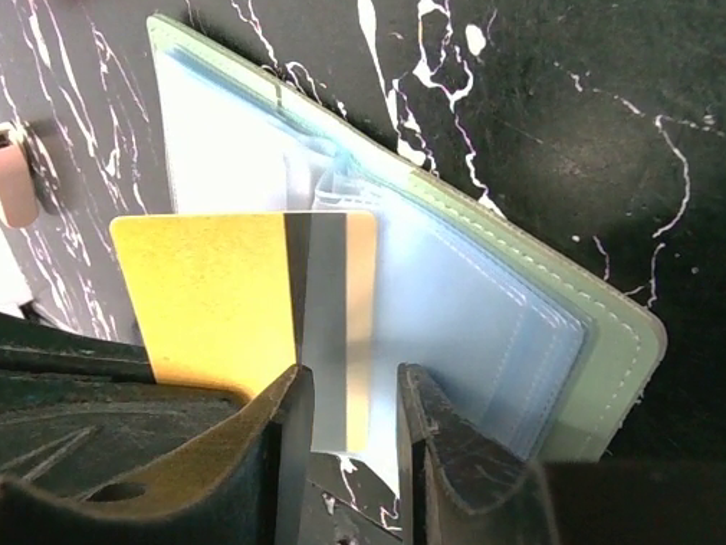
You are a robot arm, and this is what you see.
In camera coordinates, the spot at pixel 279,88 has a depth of 148mm.
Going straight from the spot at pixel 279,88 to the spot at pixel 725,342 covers 107mm.
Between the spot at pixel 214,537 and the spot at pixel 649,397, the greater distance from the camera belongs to the spot at pixel 649,397.
